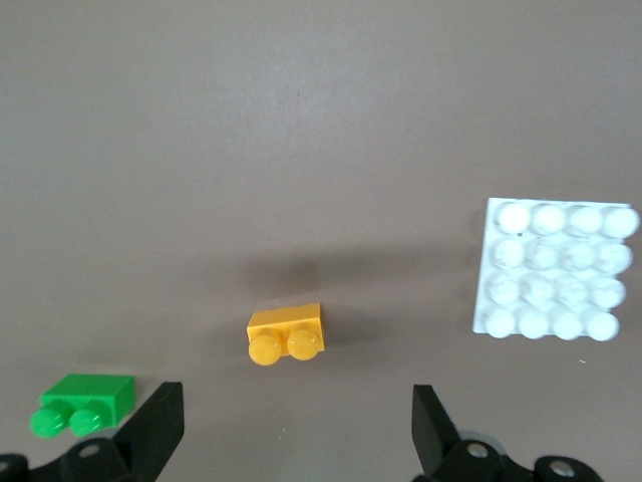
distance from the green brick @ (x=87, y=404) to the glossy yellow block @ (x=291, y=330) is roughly 7 inches
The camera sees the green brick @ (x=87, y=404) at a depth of 13 inches.
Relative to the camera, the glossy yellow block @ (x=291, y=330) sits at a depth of 13 inches.
